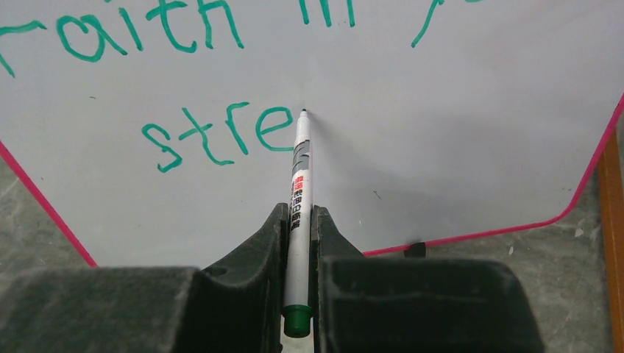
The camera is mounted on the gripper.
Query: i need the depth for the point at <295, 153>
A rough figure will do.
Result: That's 6 in.
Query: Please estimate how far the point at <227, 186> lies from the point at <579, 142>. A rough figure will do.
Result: I'd say 11 in.
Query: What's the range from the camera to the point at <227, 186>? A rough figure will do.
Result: 9 in or so.
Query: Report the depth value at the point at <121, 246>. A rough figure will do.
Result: I'd estimate 10 in.
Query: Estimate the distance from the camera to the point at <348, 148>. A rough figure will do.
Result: Maybe 9 in.
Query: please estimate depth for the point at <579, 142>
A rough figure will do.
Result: It's about 10 in away.
